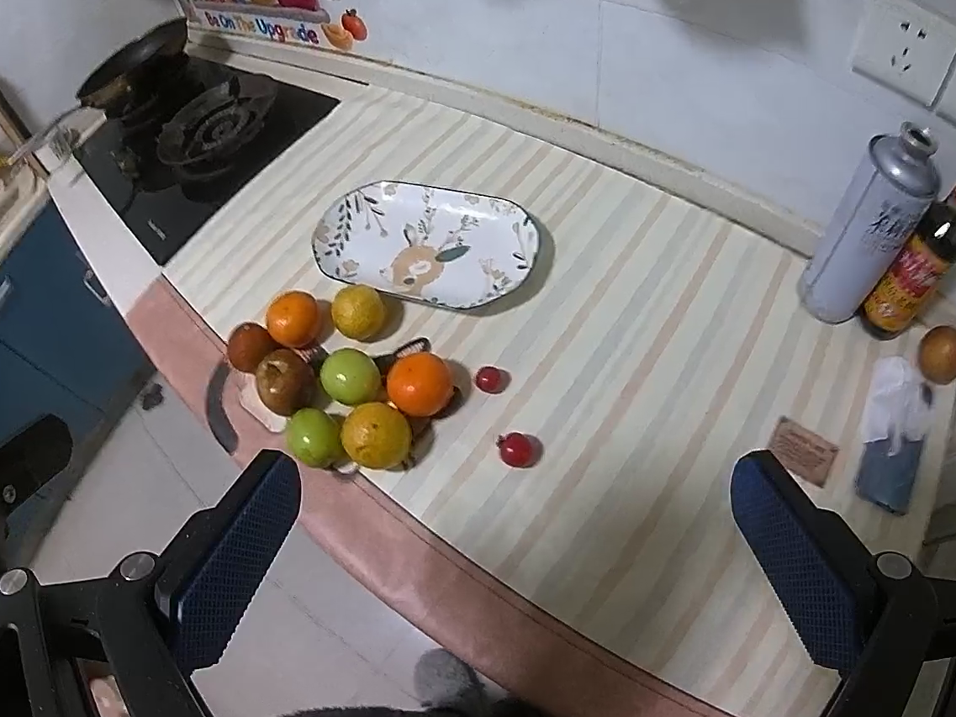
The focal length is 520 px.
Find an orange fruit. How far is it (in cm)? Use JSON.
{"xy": [418, 381], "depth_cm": 47.3}
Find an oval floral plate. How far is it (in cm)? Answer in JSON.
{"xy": [451, 248], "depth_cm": 60.3}
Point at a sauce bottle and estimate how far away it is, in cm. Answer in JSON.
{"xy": [941, 237], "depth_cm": 36.0}
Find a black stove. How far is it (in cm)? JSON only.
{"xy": [198, 134], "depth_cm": 78.1}
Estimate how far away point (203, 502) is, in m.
1.233
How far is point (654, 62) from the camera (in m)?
0.509
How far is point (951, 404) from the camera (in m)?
0.442
